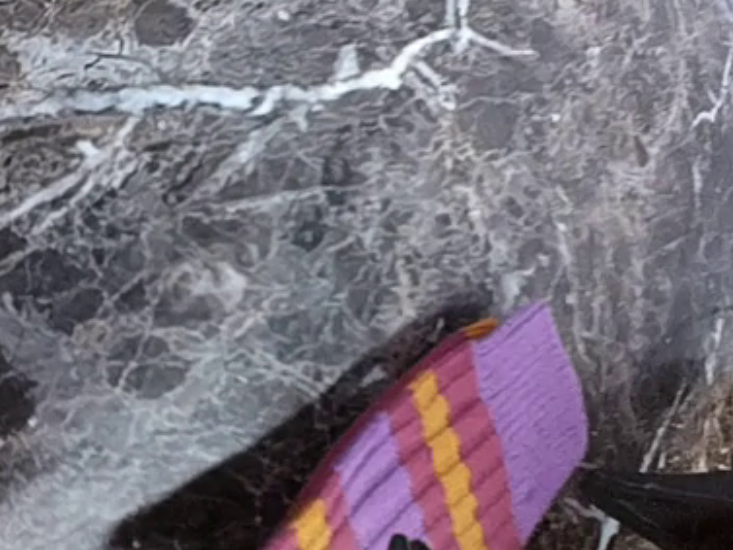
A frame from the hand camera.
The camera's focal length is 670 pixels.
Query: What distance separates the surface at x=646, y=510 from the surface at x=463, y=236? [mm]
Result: 122
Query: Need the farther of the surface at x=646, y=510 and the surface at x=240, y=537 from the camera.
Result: surface at x=646, y=510
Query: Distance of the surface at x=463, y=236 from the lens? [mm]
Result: 217
